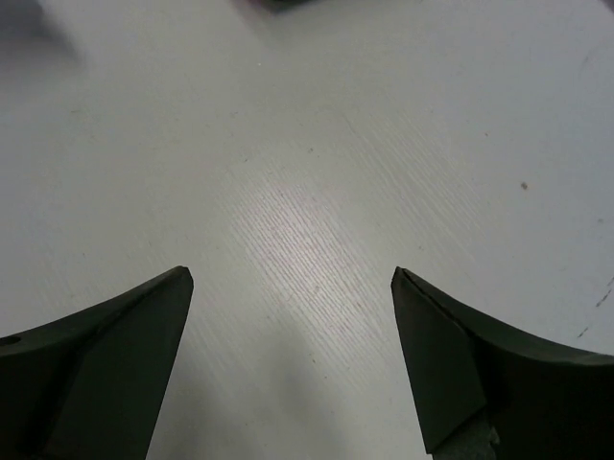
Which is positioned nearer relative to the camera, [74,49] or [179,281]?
[179,281]

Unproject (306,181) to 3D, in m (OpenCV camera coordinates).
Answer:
(-0.001, -0.043, 0.300)

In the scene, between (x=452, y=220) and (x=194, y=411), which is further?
(x=452, y=220)

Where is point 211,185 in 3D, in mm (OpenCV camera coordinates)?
(-74, -39, 290)

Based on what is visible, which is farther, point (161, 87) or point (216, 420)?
point (161, 87)

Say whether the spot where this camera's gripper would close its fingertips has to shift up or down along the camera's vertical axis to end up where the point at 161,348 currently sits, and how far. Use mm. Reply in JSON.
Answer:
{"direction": "down", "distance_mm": 20}

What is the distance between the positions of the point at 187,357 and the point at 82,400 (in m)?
0.189

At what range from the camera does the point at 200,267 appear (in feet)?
0.898

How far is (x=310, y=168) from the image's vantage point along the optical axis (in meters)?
0.303

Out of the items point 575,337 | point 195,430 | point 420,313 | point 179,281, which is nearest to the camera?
point 420,313

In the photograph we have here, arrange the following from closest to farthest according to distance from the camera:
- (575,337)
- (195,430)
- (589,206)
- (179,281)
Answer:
(179,281), (195,430), (575,337), (589,206)

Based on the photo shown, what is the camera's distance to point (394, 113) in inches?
12.79

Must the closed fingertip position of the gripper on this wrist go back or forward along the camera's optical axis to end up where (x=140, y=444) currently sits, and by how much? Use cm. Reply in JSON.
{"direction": "back", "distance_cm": 4.3}

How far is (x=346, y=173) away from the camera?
0.305 meters

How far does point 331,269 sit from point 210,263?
0.294 feet

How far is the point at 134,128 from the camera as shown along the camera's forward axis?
29.5 centimetres

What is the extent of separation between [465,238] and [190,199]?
22.0 centimetres

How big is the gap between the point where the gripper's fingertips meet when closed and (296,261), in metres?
0.134

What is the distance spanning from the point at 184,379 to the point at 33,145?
0.210 meters

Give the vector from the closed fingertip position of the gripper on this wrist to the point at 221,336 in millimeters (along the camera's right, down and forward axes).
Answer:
(-54, 55, 114)

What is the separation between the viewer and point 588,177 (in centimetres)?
33.2

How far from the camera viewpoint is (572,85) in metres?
0.356

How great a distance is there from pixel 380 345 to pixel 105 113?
279 millimetres

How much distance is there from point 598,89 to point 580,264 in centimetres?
17.9

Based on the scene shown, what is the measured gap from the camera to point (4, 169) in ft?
0.903

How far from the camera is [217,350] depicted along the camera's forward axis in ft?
0.857

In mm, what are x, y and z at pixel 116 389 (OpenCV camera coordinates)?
(-47, 38, 92)
